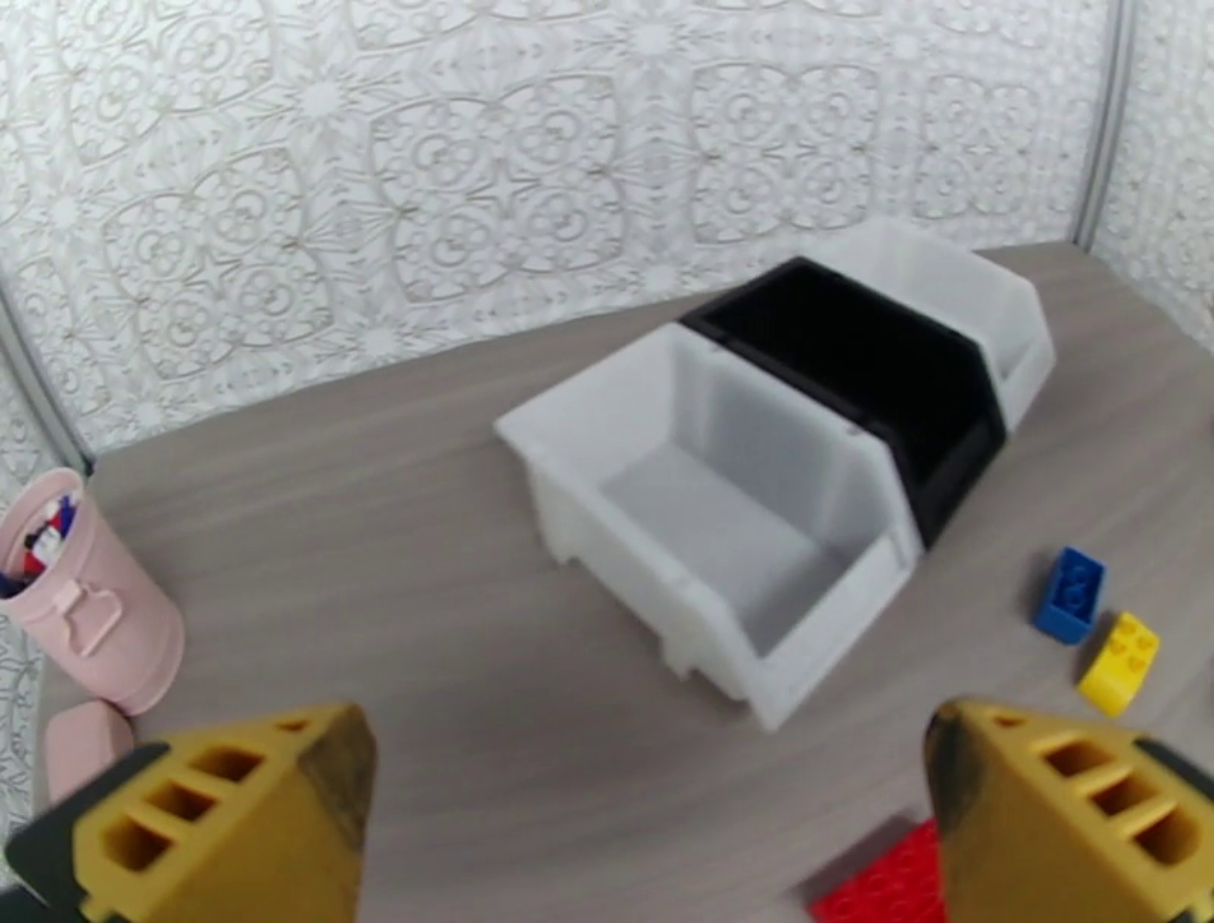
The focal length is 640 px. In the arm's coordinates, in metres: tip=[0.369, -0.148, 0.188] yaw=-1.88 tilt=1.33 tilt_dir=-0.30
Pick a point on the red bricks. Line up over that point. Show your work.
Red bricks: at (896, 881)
Spot straight below the gripper: (653, 887)
Error right in the image ~ 0.096 m
Error up in the image ~ -0.012 m
Image right, in the arm's axes = (cos(yaw), sin(yaw)) = (cos(-1.88), sin(-1.88)) = (-0.304, -0.953)
Image up, in the arm's axes = (-sin(yaw), cos(yaw)) = (0.953, -0.304)
Move = error right * image right + error up * image up = 0.096 * (-0.304, -0.953) + (-0.012) * (0.953, -0.304) = (-0.041, -0.088) m
New position = tip + move = (0.369, -0.148) + (-0.041, -0.088) = (0.328, -0.236) m
Length of the move = sqrt((-0.041)**2 + (-0.088)**2) = 0.097 m
Lined up before moving (within 0.02 m)? 0.097 >= 0.02, so no
